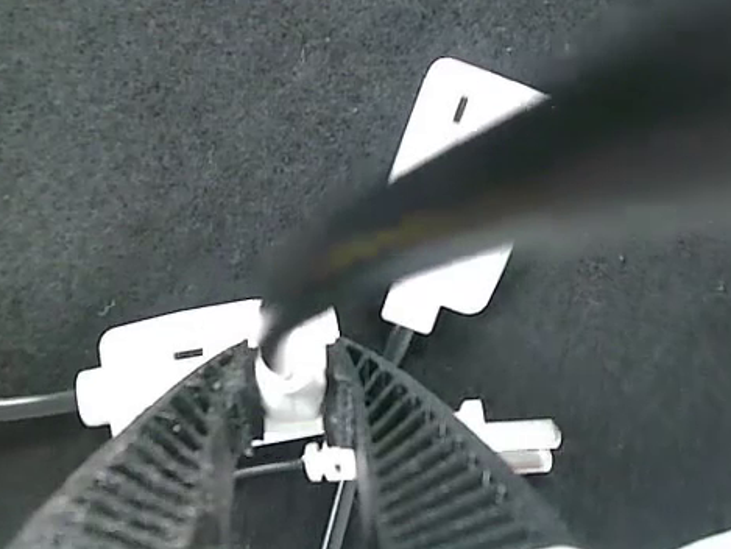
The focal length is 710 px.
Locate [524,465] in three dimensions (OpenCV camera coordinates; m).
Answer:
(0.035, 0.042, 0.157)

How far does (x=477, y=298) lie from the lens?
155 millimetres

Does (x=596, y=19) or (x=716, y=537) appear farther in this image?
(x=596, y=19)

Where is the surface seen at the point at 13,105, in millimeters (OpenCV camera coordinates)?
(-82, -39, 163)

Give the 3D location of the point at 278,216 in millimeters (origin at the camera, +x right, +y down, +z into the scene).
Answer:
(-20, -14, 164)

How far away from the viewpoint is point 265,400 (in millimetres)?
124

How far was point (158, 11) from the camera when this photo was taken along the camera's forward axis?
0.544 feet

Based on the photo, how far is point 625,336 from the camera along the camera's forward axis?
0.17 meters

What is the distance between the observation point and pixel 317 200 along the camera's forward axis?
165mm

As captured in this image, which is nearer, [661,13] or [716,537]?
[716,537]

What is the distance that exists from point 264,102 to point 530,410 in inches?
3.73

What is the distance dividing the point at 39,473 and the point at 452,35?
0.14 meters

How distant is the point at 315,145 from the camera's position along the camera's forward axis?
0.543 ft

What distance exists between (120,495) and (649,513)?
123 mm

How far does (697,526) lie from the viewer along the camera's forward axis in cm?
16.4

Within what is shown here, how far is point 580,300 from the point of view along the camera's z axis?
0.547 feet

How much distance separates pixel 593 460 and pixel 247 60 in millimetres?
123

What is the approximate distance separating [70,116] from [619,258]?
0.13 m

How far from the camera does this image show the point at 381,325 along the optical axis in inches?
6.42

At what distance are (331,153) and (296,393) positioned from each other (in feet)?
0.21
